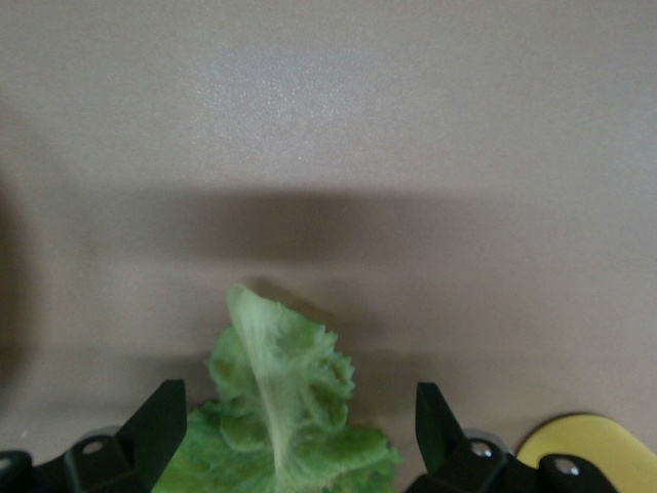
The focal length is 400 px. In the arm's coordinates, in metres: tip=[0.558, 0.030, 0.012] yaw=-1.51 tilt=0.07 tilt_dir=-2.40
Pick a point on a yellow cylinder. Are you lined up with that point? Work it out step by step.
Yellow cylinder: at (591, 437)
Going straight down, the gripper lands at: (304, 388)
Gap right in the picture ≈ 0.132 m
Gap up in the picture ≈ -0.032 m
Picture right, in the arm's axes = (cos(yaw), sin(yaw)) = (cos(-1.51), sin(-1.51)) = (0.061, -0.998)
Picture up, in the arm's axes = (-sin(yaw), cos(yaw)) = (0.998, 0.061)
Move = gap right * picture right + gap up * picture up = 0.132 * (0.061, -0.998) + (-0.032) * (0.998, 0.061) = (-0.024, -0.134) m
New position = tip + move = (0.558, 0.030) + (-0.024, -0.134) = (0.534, -0.104) m
Distance to move = sqrt((-0.024)^2 + (-0.134)^2) = 0.136 m
Lined up (within 0.02 m)? 0.136 >= 0.02, so no
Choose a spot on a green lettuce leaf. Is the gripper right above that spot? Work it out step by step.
Green lettuce leaf: at (277, 435)
Going straight down, the gripper lands at: (304, 388)
Gap right in the picture ≈ -0.011 m
Gap up in the picture ≈ -0.020 m
Picture right, in the arm's axes = (cos(yaw), sin(yaw)) = (cos(-1.51), sin(-1.51)) = (0.061, -0.998)
Picture up, in the arm's axes = (-sin(yaw), cos(yaw)) = (0.998, 0.061)
Move = gap right * picture right + gap up * picture up = -0.011 * (0.061, -0.998) + (-0.020) * (0.998, 0.061) = (-0.021, 0.010) m
New position = tip + move = (0.558, 0.030) + (-0.021, 0.010) = (0.537, 0.040) m
Distance to move = sqrt((-0.021)^2 + 0.010^2) = 0.023 m
Lined up (within 0.02 m)? 0.023 >= 0.02, so no
